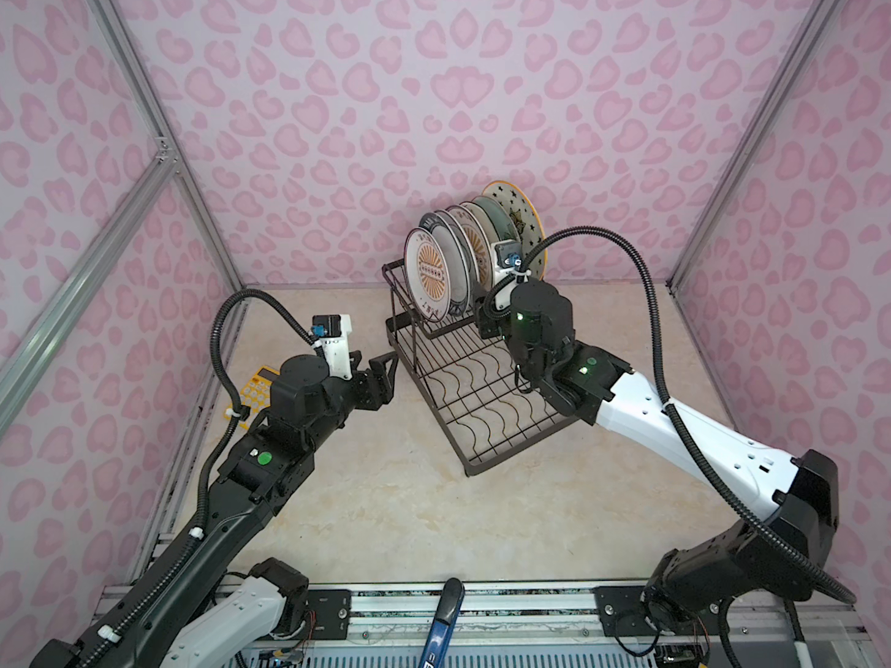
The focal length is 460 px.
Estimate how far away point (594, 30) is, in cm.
82.0
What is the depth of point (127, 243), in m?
0.79
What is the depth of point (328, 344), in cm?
61.8
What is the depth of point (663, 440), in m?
0.48
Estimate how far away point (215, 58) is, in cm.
84.3
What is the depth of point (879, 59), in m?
0.70
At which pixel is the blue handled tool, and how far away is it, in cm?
(453, 593), 71.8 cm
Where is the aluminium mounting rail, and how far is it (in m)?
(499, 623), 0.743 m
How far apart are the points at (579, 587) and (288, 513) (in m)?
0.53
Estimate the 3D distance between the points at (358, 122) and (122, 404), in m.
0.70
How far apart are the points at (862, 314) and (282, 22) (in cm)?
109.0
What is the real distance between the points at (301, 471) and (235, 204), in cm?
77.3
